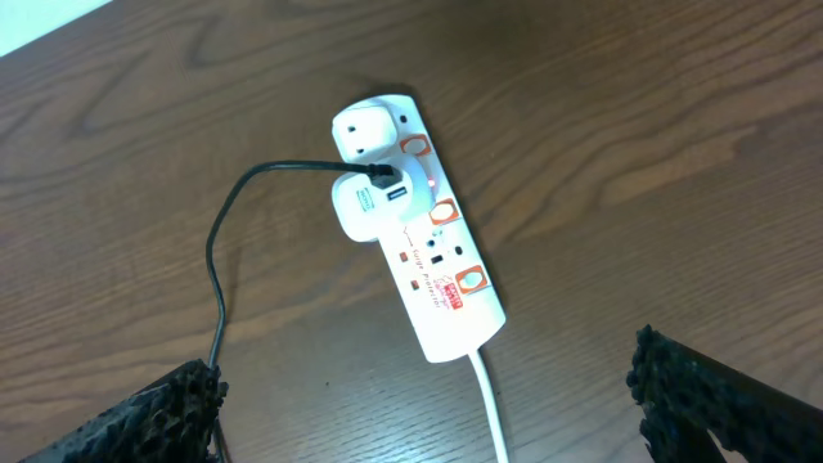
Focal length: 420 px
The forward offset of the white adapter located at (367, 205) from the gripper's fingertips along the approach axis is 8.0 in.
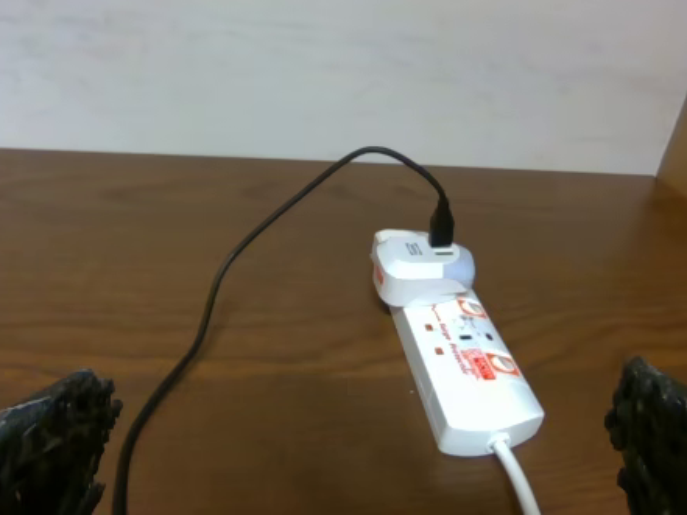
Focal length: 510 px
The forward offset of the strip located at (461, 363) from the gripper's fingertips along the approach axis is 6.9 in.
